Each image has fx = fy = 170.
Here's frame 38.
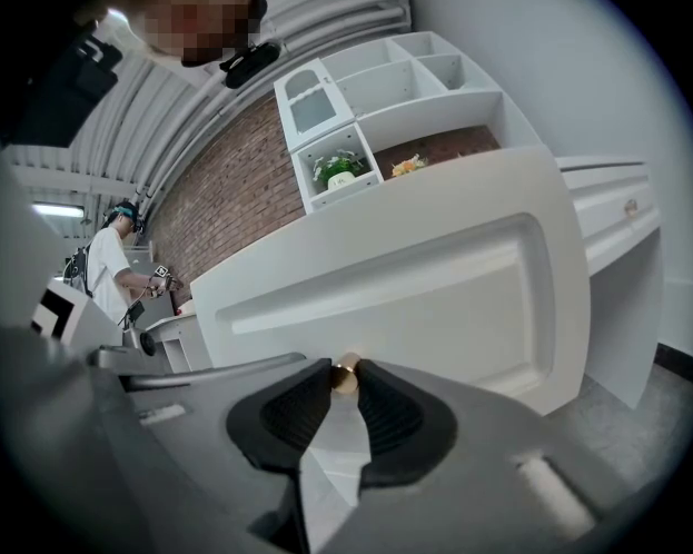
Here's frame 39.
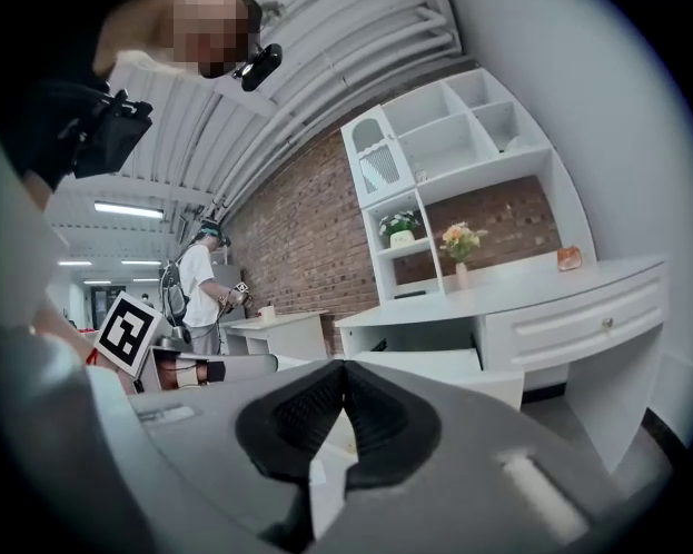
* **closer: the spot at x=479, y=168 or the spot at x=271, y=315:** The spot at x=479, y=168
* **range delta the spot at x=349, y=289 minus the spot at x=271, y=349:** 395 mm
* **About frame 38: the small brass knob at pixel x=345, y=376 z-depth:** 95 mm
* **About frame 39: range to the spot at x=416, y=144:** 774 mm
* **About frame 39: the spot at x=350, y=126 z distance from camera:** 882 mm
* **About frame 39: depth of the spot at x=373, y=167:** 809 mm
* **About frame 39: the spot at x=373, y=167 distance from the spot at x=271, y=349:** 1172 mm
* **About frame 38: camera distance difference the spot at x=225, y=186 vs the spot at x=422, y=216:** 1033 mm
